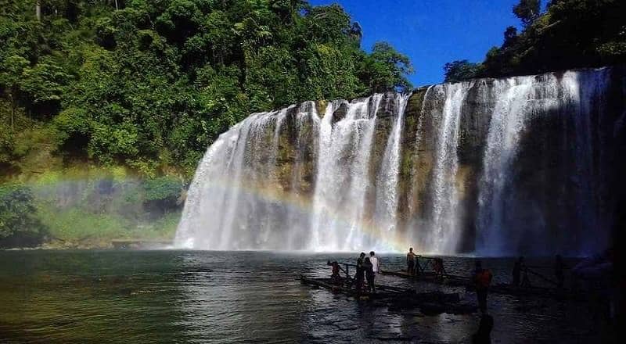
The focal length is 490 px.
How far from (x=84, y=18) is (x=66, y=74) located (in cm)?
1265

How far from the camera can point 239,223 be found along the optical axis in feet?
132

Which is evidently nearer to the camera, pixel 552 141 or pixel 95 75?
pixel 552 141

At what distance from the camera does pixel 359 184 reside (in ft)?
116

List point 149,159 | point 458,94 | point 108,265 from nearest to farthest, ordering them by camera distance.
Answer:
point 108,265
point 458,94
point 149,159

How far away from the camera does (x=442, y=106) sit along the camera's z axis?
3188 centimetres

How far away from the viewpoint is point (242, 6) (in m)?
55.1

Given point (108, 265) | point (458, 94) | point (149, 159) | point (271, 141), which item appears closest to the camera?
point (108, 265)

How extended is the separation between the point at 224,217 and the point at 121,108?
16.1 metres

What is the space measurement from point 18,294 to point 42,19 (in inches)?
1899

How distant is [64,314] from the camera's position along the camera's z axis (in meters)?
12.7

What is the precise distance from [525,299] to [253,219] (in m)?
27.7

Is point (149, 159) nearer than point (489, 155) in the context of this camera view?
No

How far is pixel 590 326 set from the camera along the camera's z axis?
10805 mm

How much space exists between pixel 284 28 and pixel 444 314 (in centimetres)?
4938

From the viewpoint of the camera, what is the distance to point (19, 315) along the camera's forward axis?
41.1ft

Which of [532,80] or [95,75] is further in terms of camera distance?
[95,75]

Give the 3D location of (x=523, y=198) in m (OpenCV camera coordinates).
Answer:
(12.28, 1.53, 28.56)

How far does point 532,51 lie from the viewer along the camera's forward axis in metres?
47.4

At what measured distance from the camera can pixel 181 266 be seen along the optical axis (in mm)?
24969

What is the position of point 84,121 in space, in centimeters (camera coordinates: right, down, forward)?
(-2130, -471, 4562)

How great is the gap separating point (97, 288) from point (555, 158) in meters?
24.6

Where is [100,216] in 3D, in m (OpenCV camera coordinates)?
(-19.83, 4.20, 45.59)
